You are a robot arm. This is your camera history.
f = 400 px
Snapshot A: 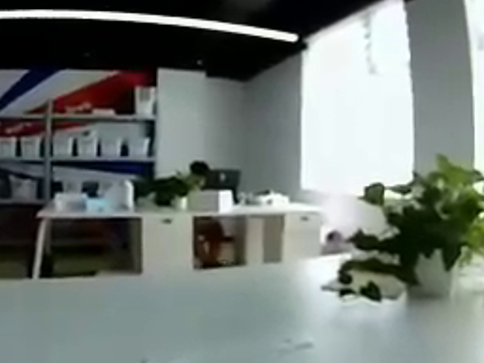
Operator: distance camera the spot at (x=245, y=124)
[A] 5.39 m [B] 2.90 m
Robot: A
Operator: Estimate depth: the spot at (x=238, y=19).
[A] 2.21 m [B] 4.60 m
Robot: B
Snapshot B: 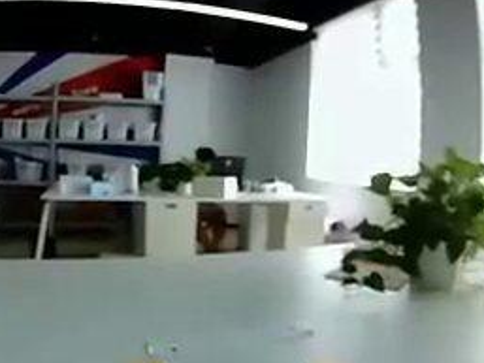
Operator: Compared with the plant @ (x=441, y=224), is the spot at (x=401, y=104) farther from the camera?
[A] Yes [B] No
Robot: A
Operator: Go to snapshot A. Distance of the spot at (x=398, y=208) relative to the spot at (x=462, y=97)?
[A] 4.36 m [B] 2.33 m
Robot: B
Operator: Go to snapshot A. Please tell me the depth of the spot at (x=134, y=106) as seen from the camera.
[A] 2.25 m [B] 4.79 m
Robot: B
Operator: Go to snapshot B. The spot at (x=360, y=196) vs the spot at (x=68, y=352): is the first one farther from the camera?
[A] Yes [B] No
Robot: A
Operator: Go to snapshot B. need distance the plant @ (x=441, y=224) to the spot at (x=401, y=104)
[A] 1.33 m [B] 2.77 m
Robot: B
